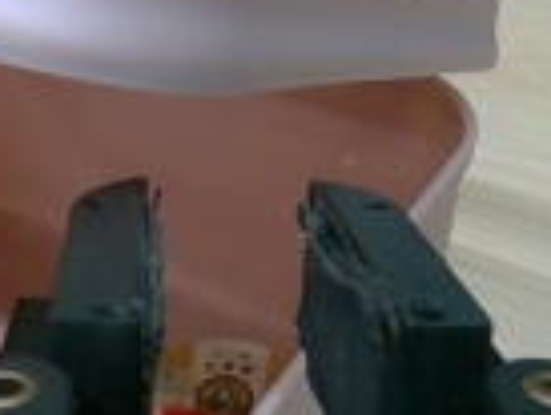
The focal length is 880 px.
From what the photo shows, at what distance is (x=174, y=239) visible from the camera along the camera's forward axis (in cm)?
32.8

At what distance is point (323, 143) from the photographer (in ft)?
0.83

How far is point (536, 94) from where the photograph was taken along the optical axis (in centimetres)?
43.0

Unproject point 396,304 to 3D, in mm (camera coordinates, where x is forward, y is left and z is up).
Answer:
(78, -10, -8)

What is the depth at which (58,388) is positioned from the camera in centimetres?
6.7

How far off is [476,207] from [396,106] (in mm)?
153

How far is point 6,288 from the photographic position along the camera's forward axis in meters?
0.34

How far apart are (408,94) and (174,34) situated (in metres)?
0.14

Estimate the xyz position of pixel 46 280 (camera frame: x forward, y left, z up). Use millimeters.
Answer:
(342, 92, -29)

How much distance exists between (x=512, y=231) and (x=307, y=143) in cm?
13.7

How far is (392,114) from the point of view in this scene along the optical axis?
235 mm

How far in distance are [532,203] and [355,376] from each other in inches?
12.13

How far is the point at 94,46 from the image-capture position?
9.9 centimetres

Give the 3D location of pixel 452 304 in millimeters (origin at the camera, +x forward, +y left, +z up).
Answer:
(78, -15, -8)

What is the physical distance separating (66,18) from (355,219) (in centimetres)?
4.0

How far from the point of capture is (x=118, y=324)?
0.238 ft

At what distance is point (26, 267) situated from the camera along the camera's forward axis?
34.7 cm

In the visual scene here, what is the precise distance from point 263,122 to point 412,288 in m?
0.19
